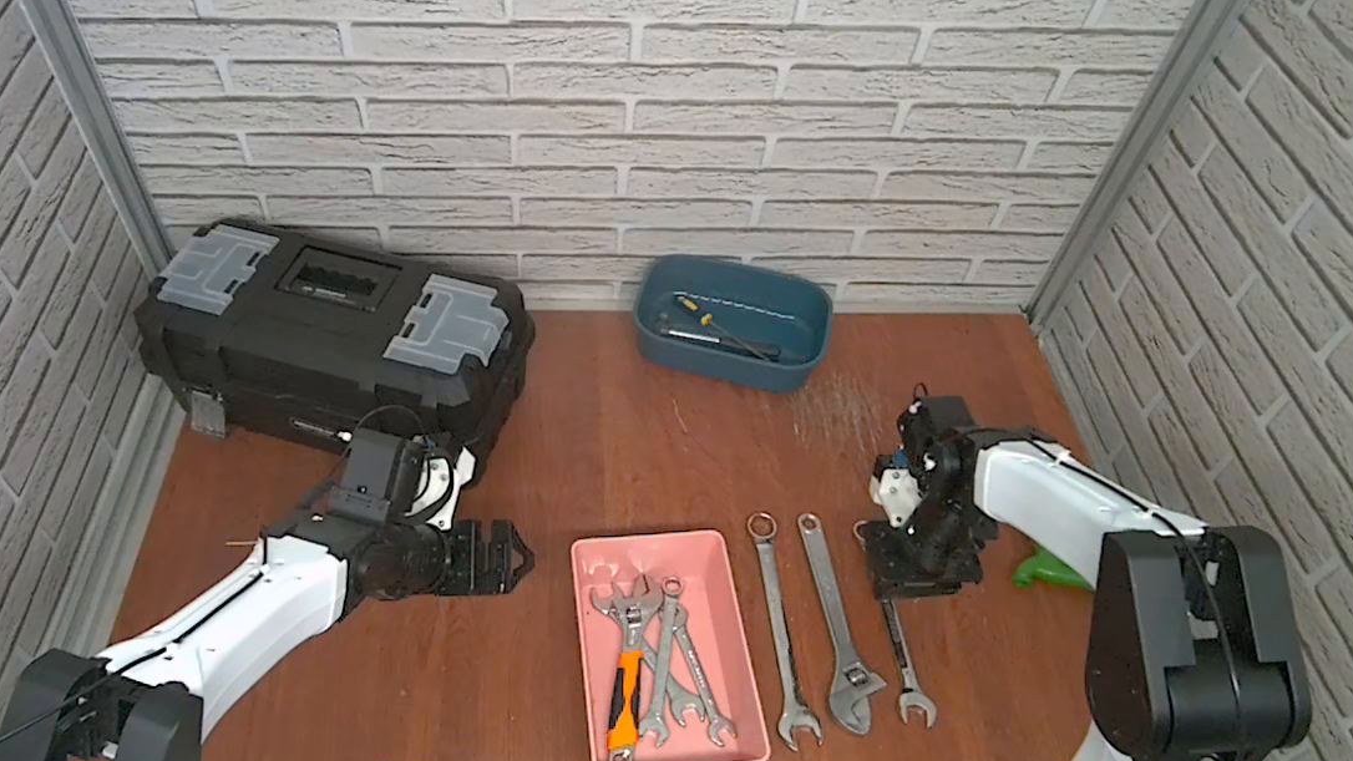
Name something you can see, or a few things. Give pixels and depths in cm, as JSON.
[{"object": "black plastic toolbox", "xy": [380, 346], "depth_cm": 94.2}, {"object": "teal plastic bin", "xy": [736, 321], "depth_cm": 121.0}, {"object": "screwdriver in teal bin", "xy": [709, 319], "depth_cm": 120.3}]
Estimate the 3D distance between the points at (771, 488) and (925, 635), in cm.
22.5
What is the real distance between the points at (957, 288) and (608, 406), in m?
0.52
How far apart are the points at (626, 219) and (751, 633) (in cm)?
53.9
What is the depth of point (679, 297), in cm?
122.3
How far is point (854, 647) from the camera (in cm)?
92.6
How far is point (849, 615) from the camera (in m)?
0.94
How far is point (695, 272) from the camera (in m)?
1.19
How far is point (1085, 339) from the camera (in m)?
1.18
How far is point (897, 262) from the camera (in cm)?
120.1
